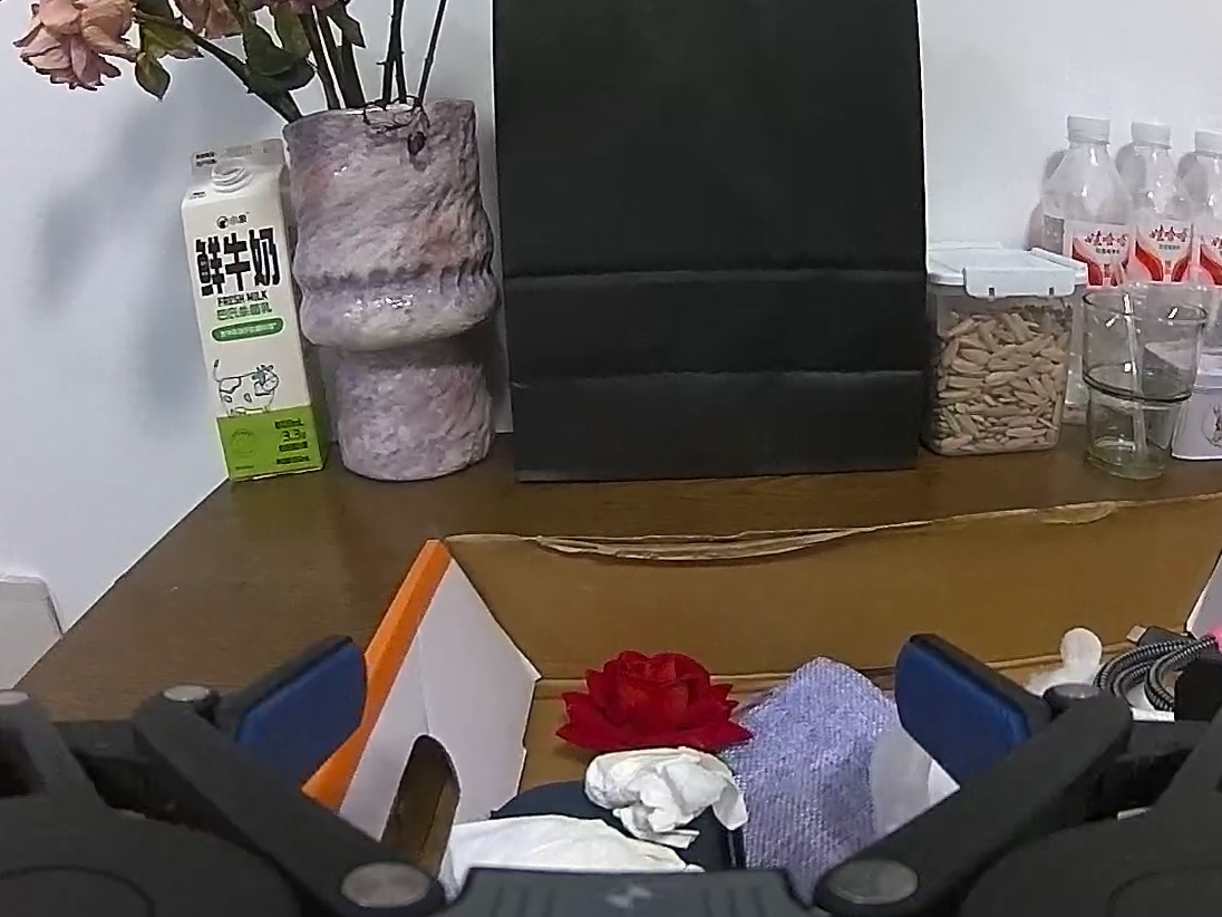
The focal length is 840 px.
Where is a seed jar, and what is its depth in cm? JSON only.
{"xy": [1002, 355], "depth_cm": 49.9}
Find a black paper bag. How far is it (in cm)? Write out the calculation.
Location: (713, 215)
Endpoints: (496, 215), (924, 197)
Apparent span = sqrt((924 - 496)^2 + (215 - 197)^2) = 428 px
Physical span: about 25.7 cm
Depth = focal length * physical span / apparent span = 840 * 25.7 / 428 = 50.4 cm
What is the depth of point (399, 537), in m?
0.470
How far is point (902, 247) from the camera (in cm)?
47.3
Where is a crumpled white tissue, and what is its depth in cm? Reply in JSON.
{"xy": [668, 790], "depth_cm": 18.9}
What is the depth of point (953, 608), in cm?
30.1
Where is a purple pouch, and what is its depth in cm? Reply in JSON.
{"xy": [813, 762], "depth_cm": 26.0}
